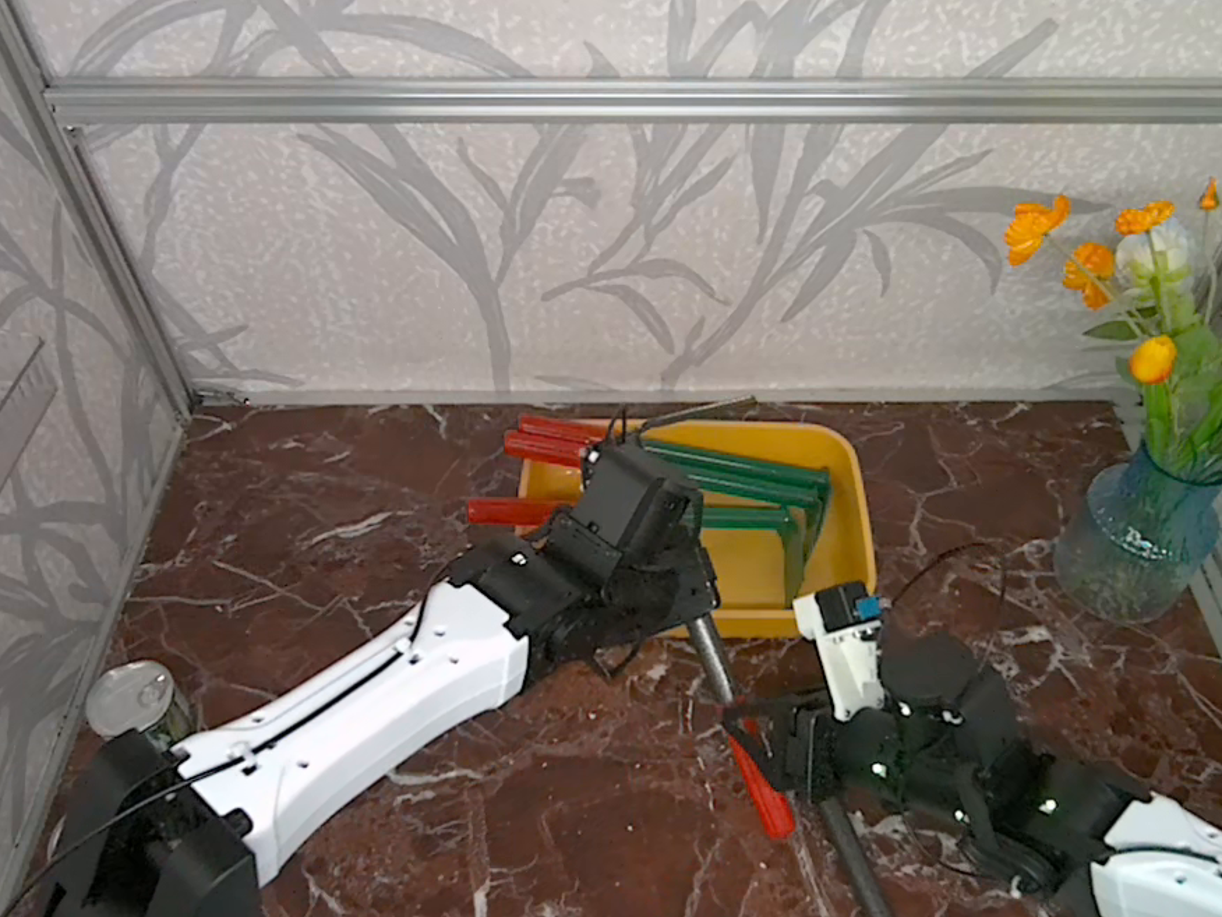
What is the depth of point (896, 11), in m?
0.927
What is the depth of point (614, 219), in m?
1.091
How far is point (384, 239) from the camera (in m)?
1.105
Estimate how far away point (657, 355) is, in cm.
123.7
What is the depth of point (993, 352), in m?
1.239
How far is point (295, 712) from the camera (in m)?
0.488
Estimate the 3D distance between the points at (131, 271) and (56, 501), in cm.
26.2
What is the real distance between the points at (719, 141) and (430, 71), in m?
0.287
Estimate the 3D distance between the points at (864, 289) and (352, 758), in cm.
86.1
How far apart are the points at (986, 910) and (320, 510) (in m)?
0.769
